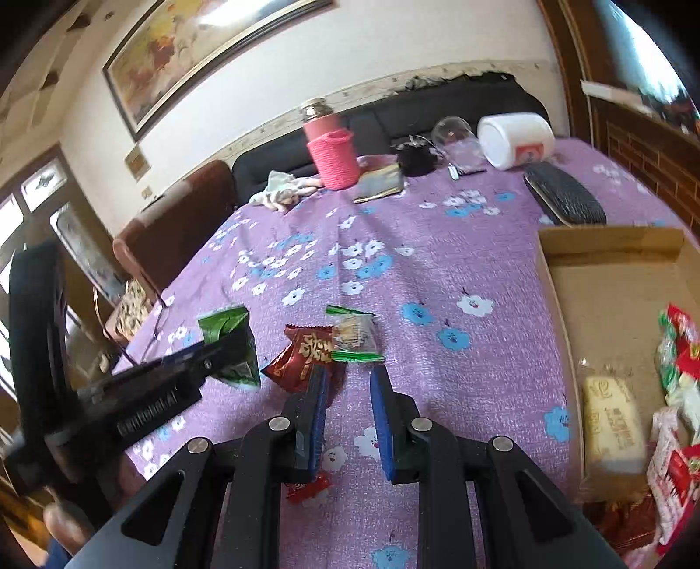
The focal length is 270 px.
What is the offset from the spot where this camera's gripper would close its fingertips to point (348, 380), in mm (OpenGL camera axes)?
(1, -20, -61)

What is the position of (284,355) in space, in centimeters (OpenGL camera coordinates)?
(-4.3, -3.7, -18.3)

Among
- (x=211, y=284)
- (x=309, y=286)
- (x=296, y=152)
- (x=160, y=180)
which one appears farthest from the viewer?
(x=160, y=180)

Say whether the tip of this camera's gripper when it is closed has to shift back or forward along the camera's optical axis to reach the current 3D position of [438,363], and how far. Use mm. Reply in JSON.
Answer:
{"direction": "forward", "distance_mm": 29}

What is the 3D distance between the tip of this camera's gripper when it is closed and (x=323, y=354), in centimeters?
6.3

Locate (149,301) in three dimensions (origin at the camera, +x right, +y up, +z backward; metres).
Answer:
(-1.329, 0.003, -1.472)

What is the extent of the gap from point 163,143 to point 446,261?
7.756 ft

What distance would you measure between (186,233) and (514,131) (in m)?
1.547

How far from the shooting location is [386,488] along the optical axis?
0.414 ft

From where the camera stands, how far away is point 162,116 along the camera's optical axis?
132.5 cm

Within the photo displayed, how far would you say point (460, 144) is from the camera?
35.5 centimetres

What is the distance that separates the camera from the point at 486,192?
29.8cm

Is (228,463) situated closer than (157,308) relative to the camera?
Yes

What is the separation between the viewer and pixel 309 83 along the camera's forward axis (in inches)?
46.56

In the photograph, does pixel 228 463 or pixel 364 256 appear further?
pixel 364 256

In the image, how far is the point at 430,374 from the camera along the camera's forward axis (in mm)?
156

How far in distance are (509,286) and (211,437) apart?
281 mm

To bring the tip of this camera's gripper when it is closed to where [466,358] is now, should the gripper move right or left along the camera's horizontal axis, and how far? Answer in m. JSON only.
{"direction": "right", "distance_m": 0.077}

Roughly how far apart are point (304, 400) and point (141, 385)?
0.242 ft

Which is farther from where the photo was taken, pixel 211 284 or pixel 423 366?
pixel 211 284

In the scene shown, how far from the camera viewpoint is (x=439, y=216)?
292 mm

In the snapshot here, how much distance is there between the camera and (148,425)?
0.079 m

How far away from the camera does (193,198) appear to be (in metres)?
1.328

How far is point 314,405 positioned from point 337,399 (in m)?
0.098

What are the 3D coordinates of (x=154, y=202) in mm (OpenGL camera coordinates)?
(-1060, 553, -1134)

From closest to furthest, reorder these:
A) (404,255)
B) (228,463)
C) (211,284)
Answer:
(228,463), (404,255), (211,284)

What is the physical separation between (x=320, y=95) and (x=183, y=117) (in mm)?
1064
